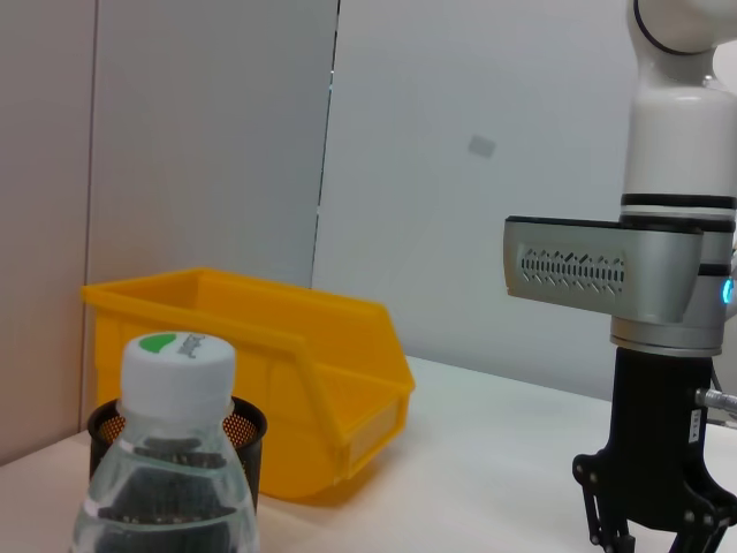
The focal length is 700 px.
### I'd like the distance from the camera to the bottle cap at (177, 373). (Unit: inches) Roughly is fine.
8 in

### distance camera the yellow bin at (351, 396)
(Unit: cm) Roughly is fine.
57 cm

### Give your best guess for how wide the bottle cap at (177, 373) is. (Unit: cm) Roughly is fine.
3 cm

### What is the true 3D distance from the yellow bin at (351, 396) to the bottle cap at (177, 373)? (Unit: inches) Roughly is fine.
15 in

